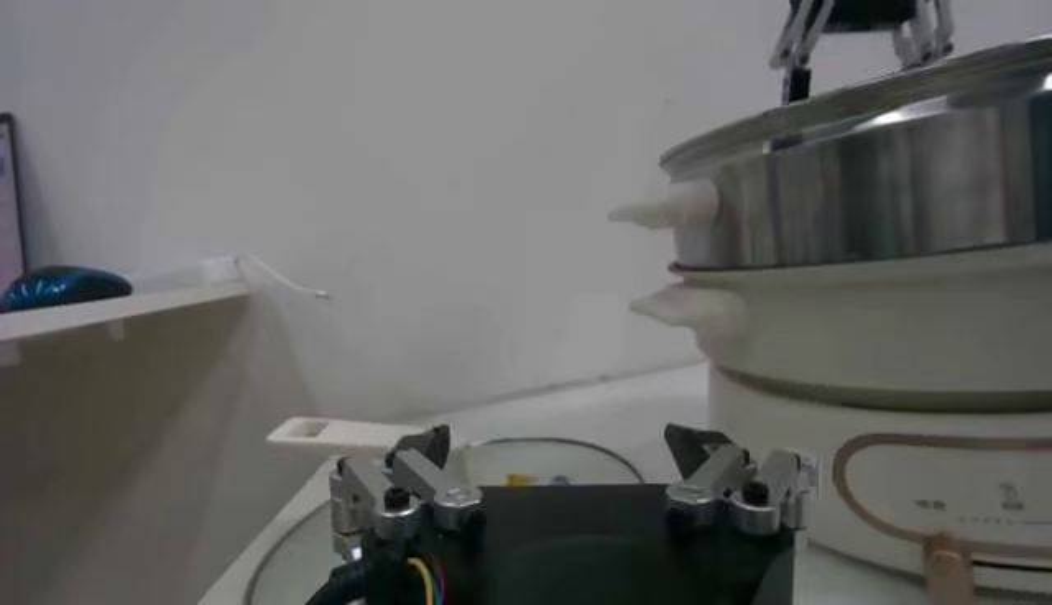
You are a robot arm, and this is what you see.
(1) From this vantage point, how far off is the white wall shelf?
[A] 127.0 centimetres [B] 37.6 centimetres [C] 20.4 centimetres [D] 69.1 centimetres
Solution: D
